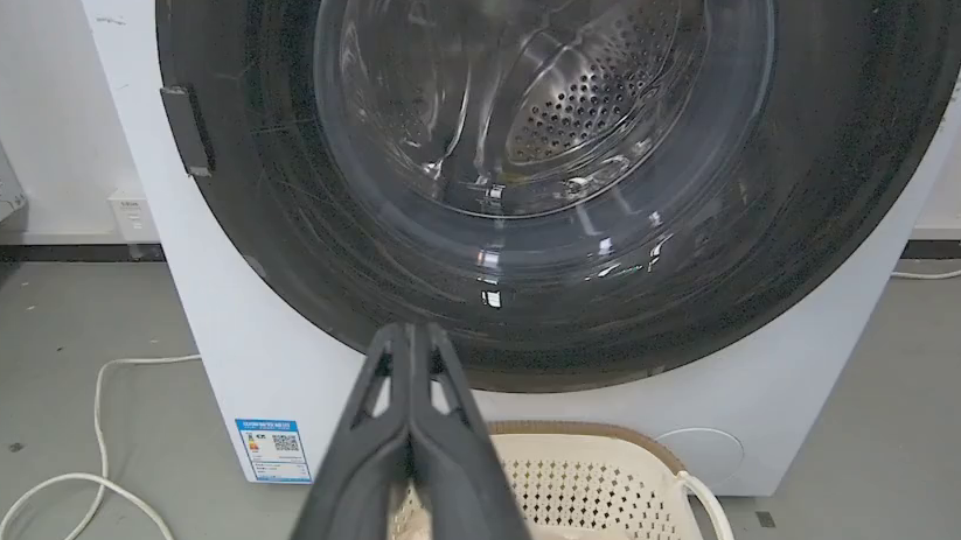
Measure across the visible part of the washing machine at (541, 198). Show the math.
Actual span ≈ 60.2 cm
Edges: (147, 198), (925, 198)
Span in the image = 925 − 147 = 778 px
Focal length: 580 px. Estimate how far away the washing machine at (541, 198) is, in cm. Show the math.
Distance = focal length × actual span / span in the image = 580 × 60.2 / 778 = 44.9 cm
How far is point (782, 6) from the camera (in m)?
0.347
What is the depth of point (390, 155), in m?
0.460
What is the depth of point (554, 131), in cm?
44.6
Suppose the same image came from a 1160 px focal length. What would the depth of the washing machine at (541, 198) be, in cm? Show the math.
Distance = focal length × actual span / span in the image = 1160 × 60.2 / 778 = 89.8 cm
